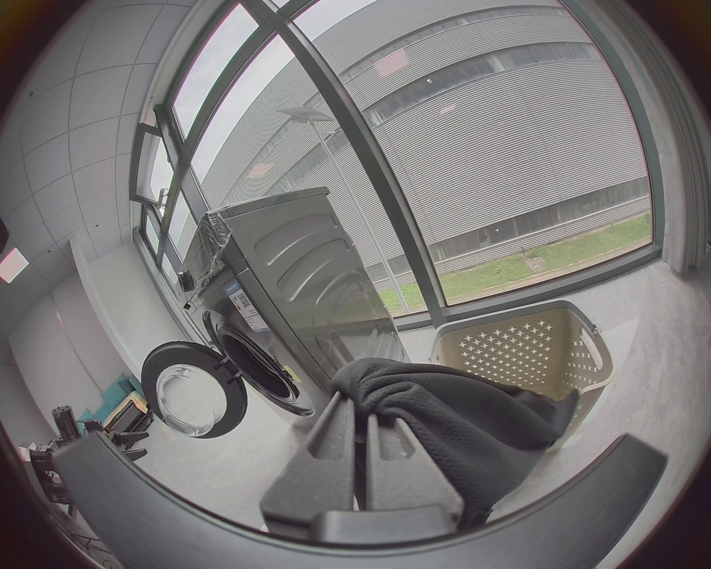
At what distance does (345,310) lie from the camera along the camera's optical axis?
503 mm

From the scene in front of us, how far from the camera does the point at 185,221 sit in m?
1.555

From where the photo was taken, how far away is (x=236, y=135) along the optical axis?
976 mm

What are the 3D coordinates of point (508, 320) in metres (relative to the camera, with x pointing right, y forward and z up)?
(0.387, 0.403, -0.093)

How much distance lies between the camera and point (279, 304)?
1.136ft

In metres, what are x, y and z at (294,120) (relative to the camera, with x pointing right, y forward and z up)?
(-0.330, 0.810, 0.874)

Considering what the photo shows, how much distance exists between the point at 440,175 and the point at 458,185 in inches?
3.54

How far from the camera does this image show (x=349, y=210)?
963 millimetres

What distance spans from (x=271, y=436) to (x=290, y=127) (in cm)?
165.4

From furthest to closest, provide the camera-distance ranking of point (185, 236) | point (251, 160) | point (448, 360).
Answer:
point (185, 236)
point (251, 160)
point (448, 360)

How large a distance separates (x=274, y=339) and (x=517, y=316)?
0.559m

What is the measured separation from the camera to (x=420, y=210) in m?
0.864

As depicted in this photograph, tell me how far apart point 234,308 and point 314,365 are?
0.657ft

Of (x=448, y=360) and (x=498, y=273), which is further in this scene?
(x=498, y=273)

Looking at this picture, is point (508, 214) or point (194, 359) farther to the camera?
point (508, 214)

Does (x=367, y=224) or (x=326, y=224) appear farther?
(x=367, y=224)

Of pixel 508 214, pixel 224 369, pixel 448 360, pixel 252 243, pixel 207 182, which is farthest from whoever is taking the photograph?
pixel 207 182

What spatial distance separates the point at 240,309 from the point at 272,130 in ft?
3.681

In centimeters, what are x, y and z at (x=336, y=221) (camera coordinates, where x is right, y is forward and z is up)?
(-6.1, 57.3, 19.1)

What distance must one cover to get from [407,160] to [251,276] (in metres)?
0.825

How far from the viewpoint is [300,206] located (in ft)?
1.515

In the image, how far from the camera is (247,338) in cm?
44.0

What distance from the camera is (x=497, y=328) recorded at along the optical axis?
42.4 cm
